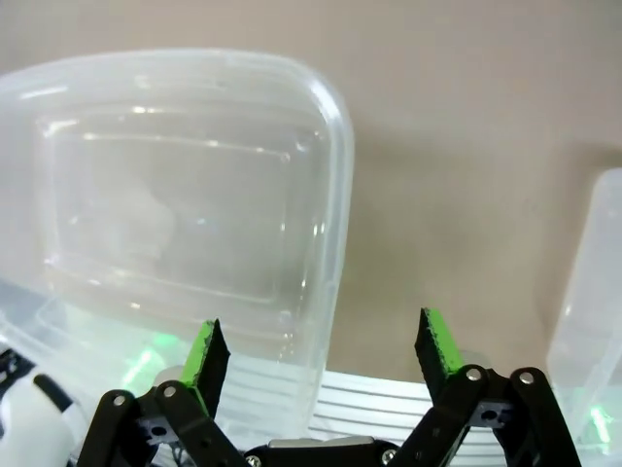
distance camera to the point at (x=48, y=204) ... 28.1 cm
the point at (x=545, y=233) observed depth ... 20.7 cm
the point at (x=585, y=356) depth from viewpoint ... 22.4 cm
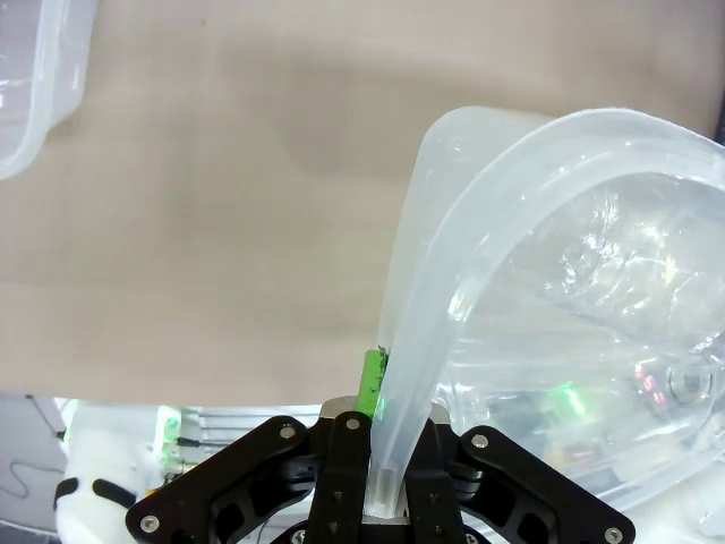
distance camera to the point at (x=108, y=119) ... 23.4 cm
the point at (x=281, y=245) observed depth ... 31.2 cm
the point at (x=44, y=499) depth from viewpoint ... 157.2 cm
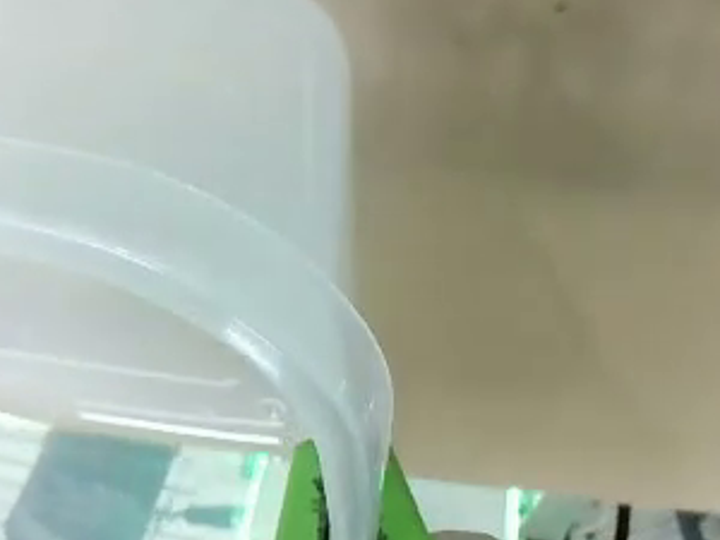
distance camera to the point at (x=514, y=157) ... 21.6 cm
the point at (x=181, y=147) observed depth ... 21.9 cm
the point at (x=594, y=243) depth from viewpoint ... 23.0 cm
